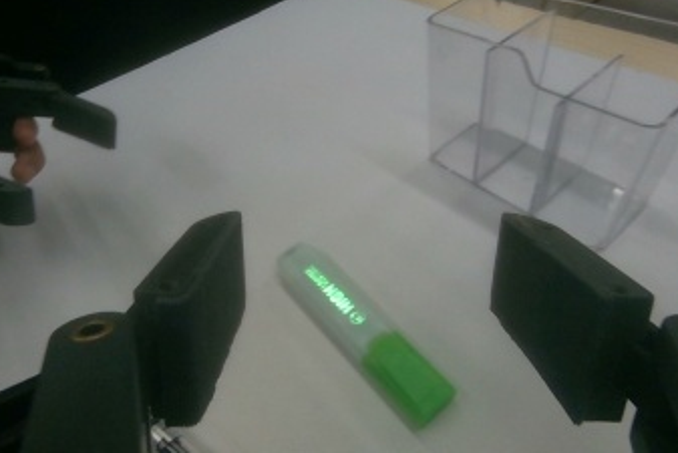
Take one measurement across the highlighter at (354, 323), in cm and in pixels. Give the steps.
Actual span: about 11.8 cm
Opposite edges: (285, 251), (438, 412)
Apparent span = sqrt((438 - 285)^2 + (412 - 251)^2) = 222 px
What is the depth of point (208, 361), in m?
0.074
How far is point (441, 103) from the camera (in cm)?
27.1
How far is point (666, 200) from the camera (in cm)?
26.0
